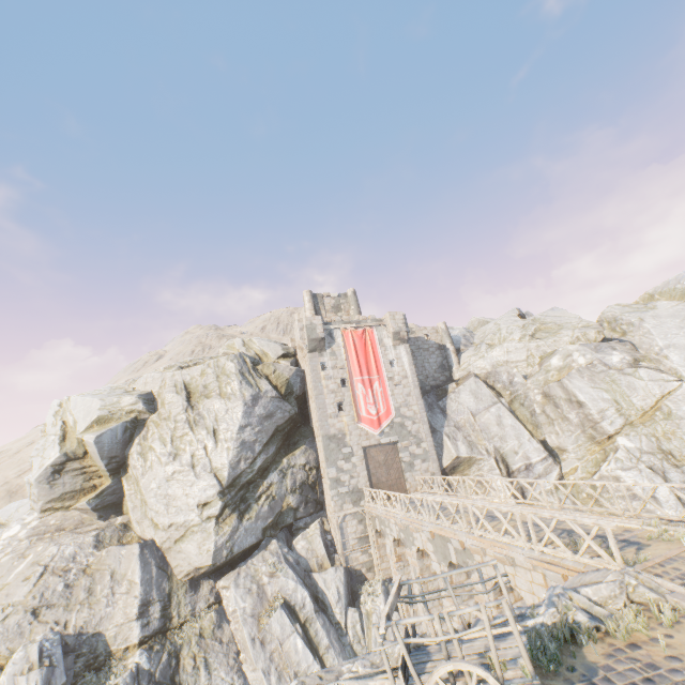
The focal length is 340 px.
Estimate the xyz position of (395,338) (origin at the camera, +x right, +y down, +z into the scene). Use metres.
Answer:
(4.59, -0.32, 29.69)

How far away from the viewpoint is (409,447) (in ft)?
88.5

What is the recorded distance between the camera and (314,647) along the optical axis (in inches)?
739

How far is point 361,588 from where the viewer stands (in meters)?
22.3

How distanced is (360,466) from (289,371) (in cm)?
933

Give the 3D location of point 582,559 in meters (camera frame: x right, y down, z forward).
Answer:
(6.29, 5.67, 8.96)

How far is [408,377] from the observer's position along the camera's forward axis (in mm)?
29062

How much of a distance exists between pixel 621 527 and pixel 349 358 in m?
19.4

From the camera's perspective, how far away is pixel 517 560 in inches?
450

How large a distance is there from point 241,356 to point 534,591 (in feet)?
74.8

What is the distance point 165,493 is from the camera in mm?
22031

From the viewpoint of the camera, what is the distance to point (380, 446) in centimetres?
2656

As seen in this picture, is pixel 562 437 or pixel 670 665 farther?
pixel 562 437

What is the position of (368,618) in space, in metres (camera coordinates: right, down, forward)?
(1.58, 16.57, 20.59)

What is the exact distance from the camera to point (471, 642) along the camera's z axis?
5582 mm

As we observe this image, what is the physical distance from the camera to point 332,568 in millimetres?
21922

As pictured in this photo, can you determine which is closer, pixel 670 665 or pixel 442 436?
pixel 670 665

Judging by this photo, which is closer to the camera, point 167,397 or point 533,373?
point 167,397

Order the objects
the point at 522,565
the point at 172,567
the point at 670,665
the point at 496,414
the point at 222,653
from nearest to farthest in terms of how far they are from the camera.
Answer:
the point at 670,665 → the point at 522,565 → the point at 222,653 → the point at 172,567 → the point at 496,414

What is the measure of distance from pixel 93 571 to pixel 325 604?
13687 mm

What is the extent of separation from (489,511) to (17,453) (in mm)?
68140

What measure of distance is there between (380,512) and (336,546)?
4.96m

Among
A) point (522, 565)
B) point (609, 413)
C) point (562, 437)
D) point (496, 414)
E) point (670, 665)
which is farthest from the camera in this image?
point (496, 414)
